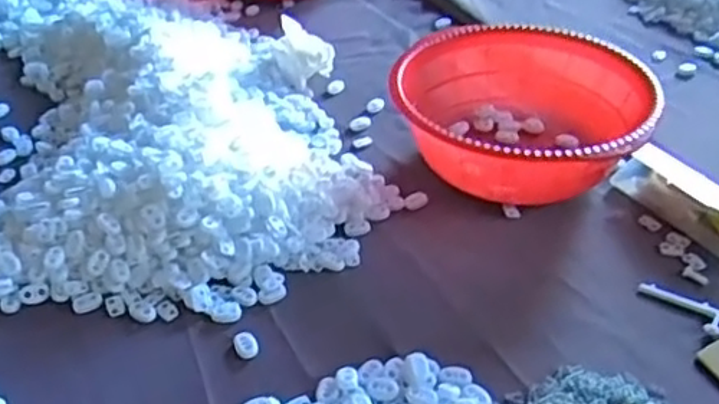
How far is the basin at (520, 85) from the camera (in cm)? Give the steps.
Opposite edges: (389, 101), (663, 101)
True span ~ 25.7 cm
Span in the image = 663 - 389 = 274 px
Focal length ~ 800 px
Distance = focal length * true span / span in the image = 800 * 25.7 / 274 = 75.0 cm
